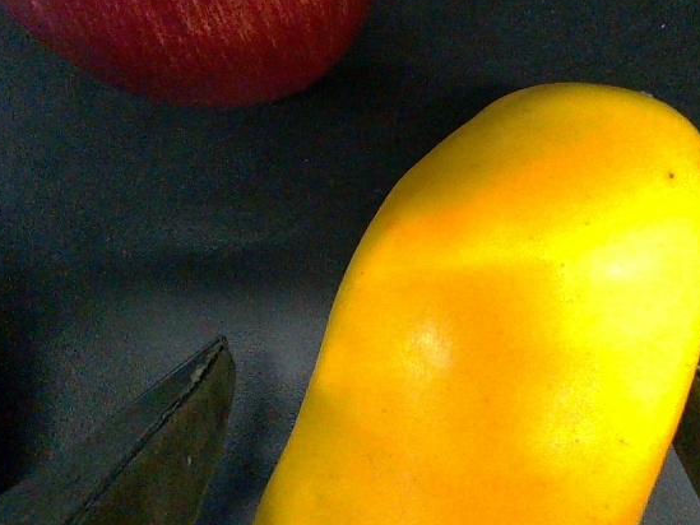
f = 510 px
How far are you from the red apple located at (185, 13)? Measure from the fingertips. approximately 7.2 cm
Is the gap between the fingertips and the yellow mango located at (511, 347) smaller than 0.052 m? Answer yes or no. yes
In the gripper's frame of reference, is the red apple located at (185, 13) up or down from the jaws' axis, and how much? up 6.1 cm
